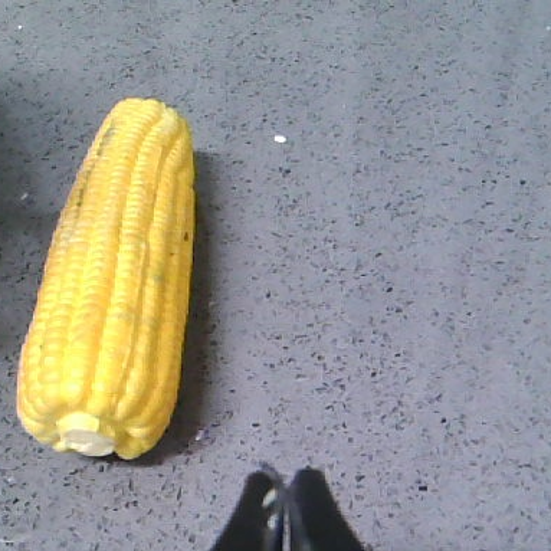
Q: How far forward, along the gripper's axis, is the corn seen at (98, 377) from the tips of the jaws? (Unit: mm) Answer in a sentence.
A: Counting only the direction the gripper points, the corn seen at (98, 377) is ahead of the jaw tips by 92 mm.
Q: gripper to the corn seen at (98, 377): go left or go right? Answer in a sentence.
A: Aligning the TCP with the corn seen at (98, 377) requires a shift to the left.
